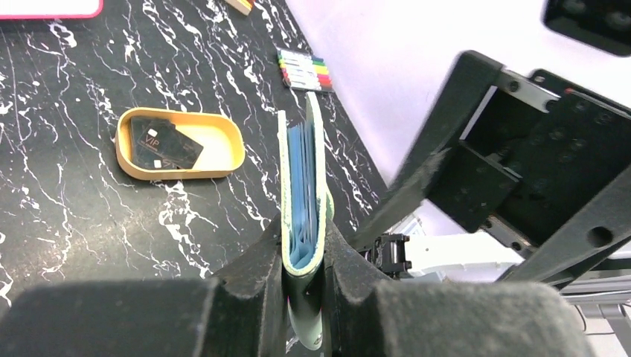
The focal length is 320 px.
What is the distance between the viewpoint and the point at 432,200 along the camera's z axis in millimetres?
217

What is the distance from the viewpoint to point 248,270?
0.082 metres

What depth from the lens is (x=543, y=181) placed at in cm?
16.8

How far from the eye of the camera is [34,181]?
15.58 inches

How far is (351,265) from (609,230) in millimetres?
126

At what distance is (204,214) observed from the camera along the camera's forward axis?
51.6cm

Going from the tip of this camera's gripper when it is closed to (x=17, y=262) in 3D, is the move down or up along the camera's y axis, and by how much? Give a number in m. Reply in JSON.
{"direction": "down", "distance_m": 0.075}

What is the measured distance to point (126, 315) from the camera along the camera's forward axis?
3.1cm

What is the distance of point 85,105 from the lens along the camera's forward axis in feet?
1.512

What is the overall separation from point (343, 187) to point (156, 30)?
483 millimetres

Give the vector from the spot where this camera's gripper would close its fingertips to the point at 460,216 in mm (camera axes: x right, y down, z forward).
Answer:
(100, 5, 57)

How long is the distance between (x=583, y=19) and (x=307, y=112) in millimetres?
137

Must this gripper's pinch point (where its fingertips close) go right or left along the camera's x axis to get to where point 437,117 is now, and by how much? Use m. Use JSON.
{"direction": "right", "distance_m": 0.072}

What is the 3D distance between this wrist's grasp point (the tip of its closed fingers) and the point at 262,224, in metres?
0.437

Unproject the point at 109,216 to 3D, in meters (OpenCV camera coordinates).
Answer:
(-0.272, 0.048, 0.433)

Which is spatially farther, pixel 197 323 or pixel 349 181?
pixel 349 181

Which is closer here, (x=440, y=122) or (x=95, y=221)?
(x=440, y=122)

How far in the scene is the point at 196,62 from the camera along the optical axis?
607mm

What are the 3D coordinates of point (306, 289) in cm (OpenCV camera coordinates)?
(-0.1, 3.3, 9.8)

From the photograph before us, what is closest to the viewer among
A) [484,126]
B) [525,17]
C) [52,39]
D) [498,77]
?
[498,77]

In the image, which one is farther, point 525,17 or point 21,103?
point 525,17

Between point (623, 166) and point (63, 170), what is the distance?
0.540 m

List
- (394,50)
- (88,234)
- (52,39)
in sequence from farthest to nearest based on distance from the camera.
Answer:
(394,50)
(52,39)
(88,234)

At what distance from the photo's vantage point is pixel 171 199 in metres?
0.491

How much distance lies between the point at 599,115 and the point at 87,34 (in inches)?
24.81

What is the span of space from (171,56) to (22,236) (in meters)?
0.366

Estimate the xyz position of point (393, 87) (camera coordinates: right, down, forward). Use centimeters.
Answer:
(19.9, -22.4, 76.4)
